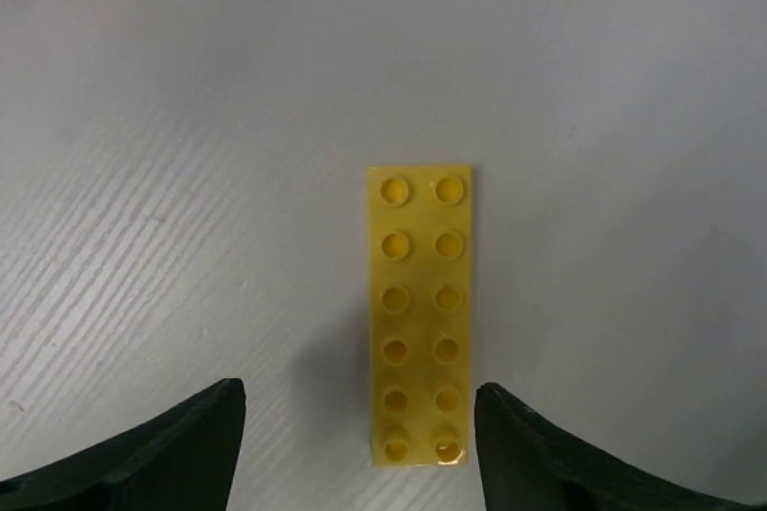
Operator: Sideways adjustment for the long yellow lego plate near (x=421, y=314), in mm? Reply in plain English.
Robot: 19 mm to the right or so.
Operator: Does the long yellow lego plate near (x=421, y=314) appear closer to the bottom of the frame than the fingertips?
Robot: No.
